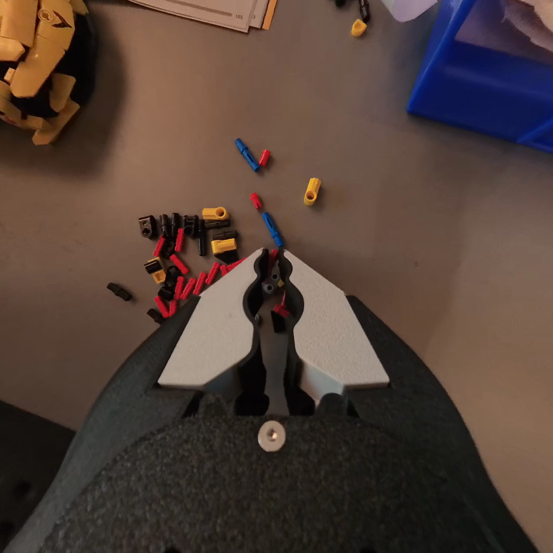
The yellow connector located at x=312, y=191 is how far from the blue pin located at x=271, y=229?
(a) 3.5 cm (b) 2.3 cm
a
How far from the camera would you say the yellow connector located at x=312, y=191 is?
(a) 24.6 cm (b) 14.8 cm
b
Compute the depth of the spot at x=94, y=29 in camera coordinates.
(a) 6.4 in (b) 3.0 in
a
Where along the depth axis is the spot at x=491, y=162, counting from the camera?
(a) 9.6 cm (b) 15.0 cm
b
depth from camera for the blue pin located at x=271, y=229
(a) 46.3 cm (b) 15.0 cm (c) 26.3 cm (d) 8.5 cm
b
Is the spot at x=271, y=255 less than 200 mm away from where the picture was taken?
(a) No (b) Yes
b
